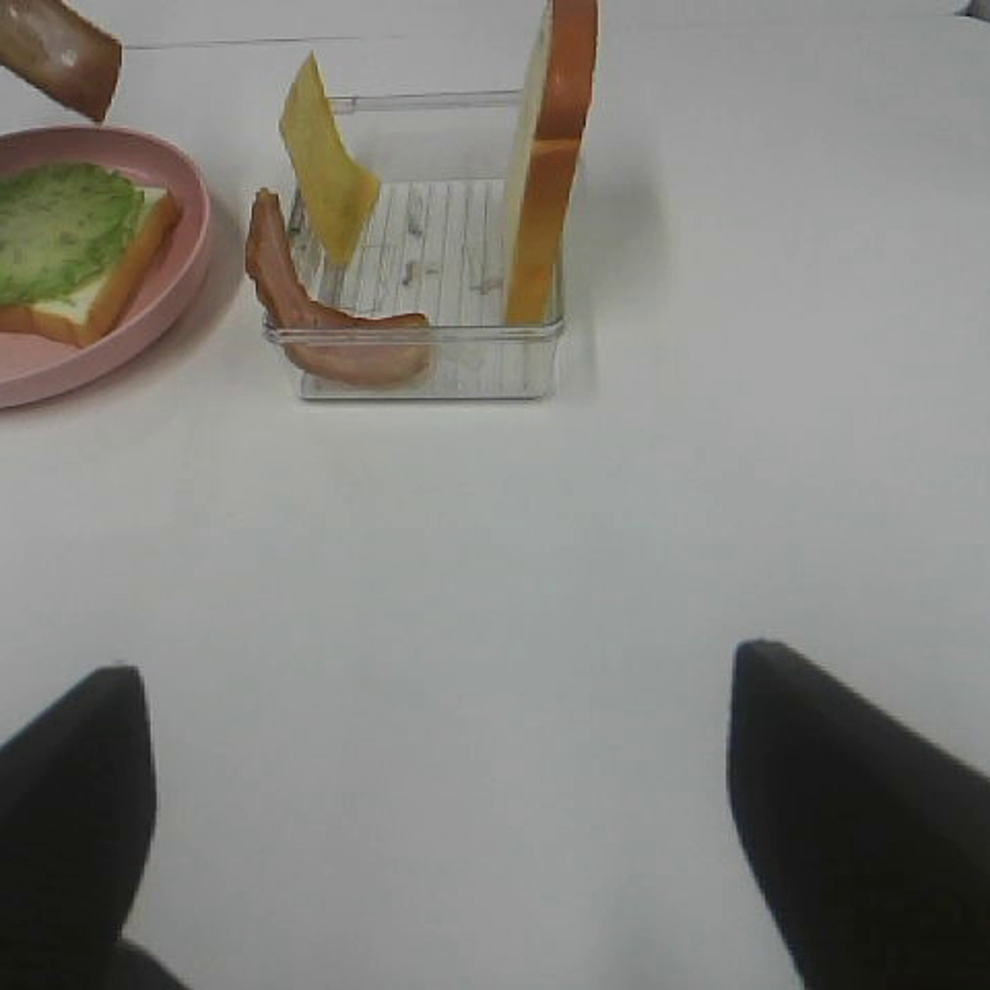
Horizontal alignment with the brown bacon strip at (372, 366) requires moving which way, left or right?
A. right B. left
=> B
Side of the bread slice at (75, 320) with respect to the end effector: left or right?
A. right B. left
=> B
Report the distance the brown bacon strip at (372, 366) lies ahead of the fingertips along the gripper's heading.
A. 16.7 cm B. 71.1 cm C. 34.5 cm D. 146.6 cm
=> C
